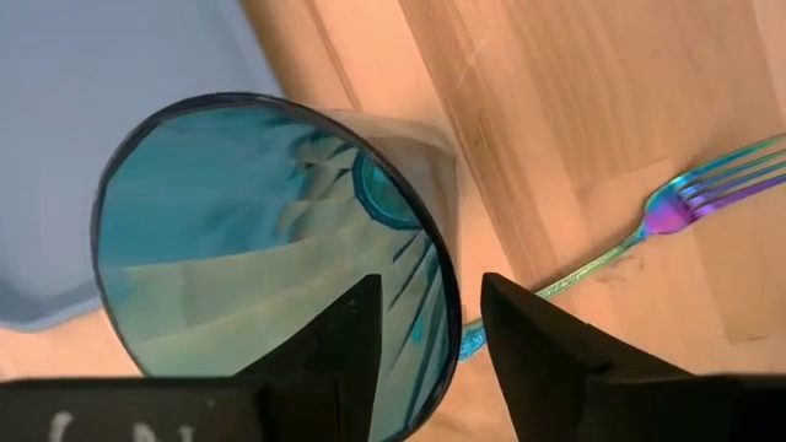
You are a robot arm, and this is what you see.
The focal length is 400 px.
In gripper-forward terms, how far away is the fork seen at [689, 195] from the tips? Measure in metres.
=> 0.095
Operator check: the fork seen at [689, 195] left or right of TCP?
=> right
